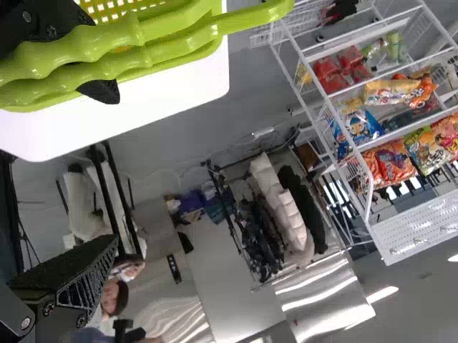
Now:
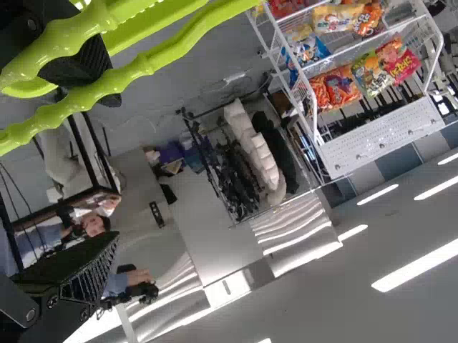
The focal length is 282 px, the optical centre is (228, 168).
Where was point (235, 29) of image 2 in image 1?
[269, 90]
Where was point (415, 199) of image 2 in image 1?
[449, 260]
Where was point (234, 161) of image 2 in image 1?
[259, 216]
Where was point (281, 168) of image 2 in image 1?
[309, 226]
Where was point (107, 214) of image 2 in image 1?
[127, 279]
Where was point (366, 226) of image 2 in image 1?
[397, 288]
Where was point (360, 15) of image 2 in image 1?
[413, 90]
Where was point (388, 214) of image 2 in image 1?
[420, 276]
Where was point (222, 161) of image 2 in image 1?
[247, 217]
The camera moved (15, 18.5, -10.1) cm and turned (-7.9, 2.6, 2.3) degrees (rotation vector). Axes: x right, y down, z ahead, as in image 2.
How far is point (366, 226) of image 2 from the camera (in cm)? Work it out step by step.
Same point in image 1: (397, 288)
Lens distortion: small
With the camera's turn undone = (397, 288) rotated by (7.9, -2.6, -2.3) degrees = (377, 236)
Shift in x = 377 - 366 = 11 px
Pixels from centre = 377 - 228 = 149 px
Depth = (focal length * move right - pixels from centre * move ahead) / shift = (282 * 15 - 149 * (-10.1)) / 11 = (4230 - (-1504.9)) / 11 = 5734.9 / 11 = 521.4 cm
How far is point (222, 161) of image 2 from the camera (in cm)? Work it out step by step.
Same point in image 1: (247, 217)
Lens distortion: small
With the camera's turn undone = (247, 217) rotated by (7.9, -2.6, -2.3) degrees = (235, 177)
Shift in y = 177 - 161 = 16 px
Pixels from centre = 177 - 168 = 9 px
Depth = (focal length * move down - pixels from centre * move ahead) / shift = (282 * 18.5 - 9 * (-10.1)) / 16 = (5217 - (-90.9)) / 16 = 5307.9 / 16 = 331.7 cm
